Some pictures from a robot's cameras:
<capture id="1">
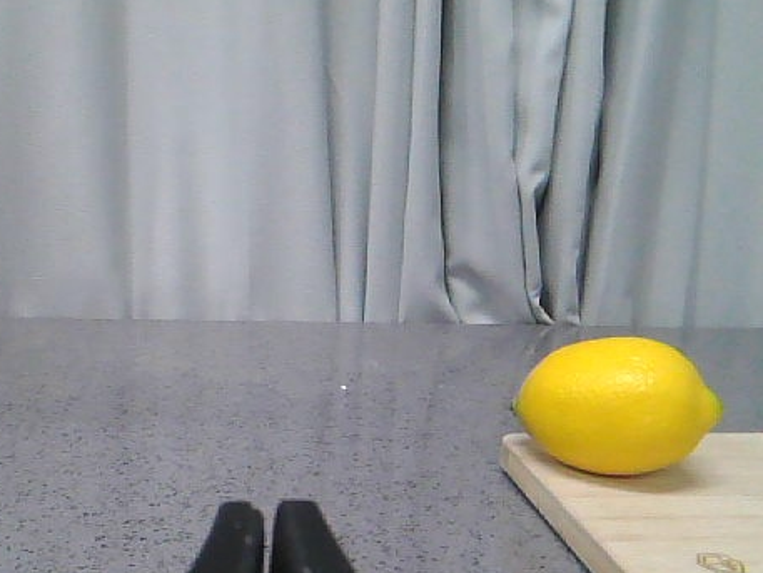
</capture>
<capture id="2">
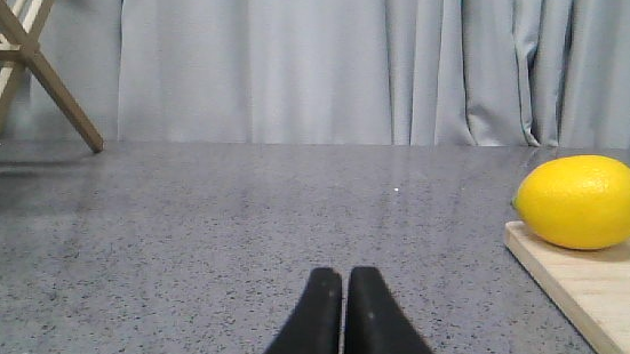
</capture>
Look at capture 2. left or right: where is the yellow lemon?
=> right
